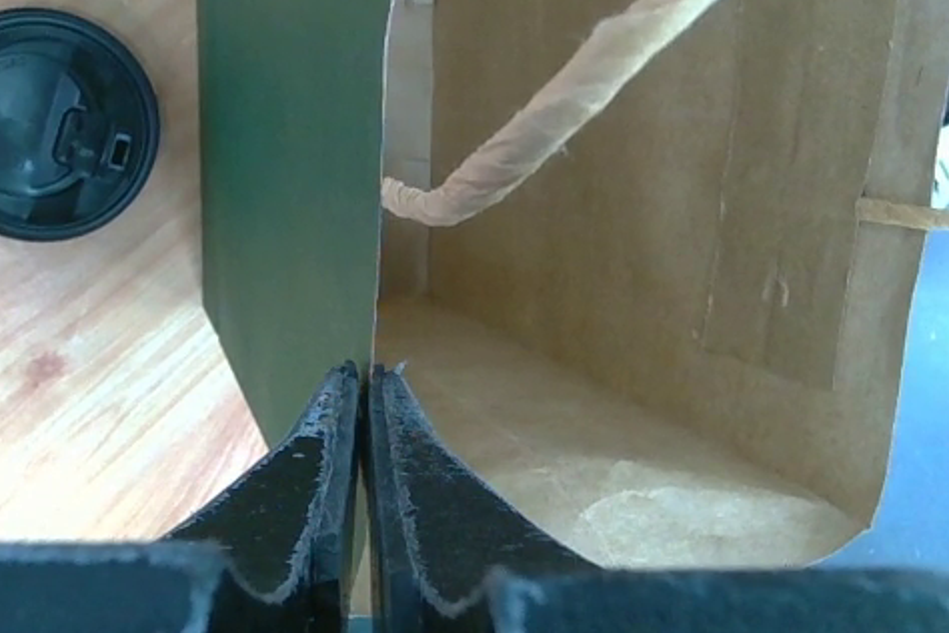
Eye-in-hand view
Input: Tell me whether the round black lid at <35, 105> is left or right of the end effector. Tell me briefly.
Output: It's left for the round black lid at <35, 105>.
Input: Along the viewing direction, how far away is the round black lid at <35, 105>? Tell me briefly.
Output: It's about 34.9 centimeters away.
